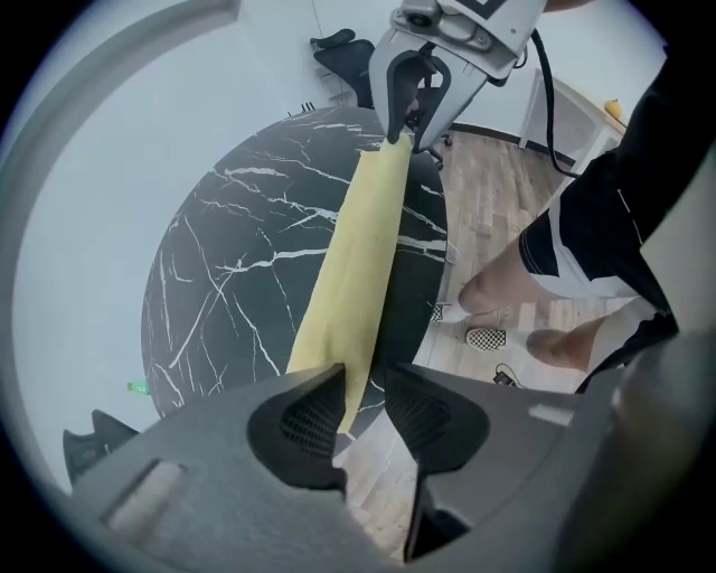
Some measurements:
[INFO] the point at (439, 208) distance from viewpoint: 140mm.
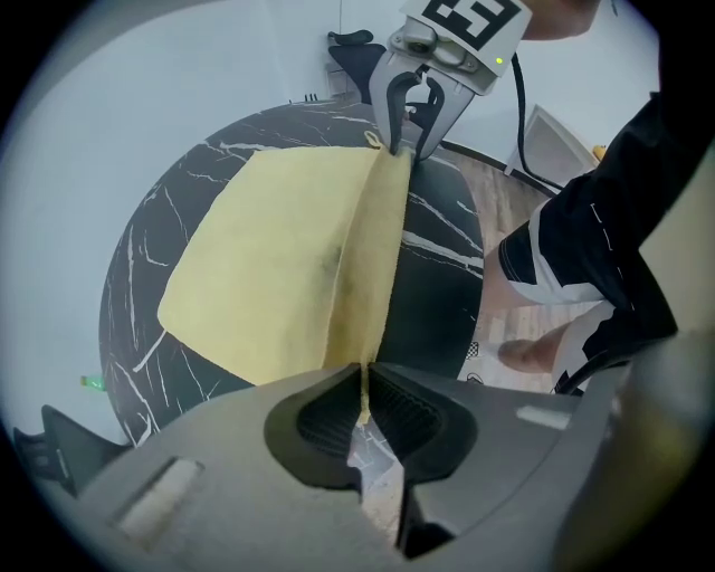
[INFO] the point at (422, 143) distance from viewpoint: 147mm.
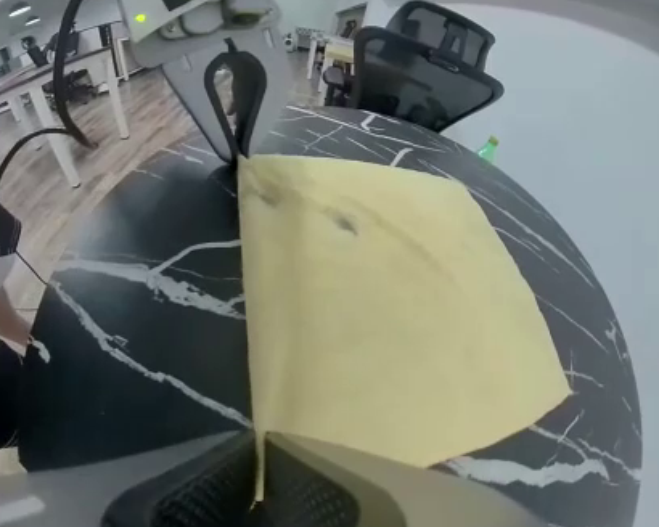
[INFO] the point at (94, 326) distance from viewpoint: 90mm.
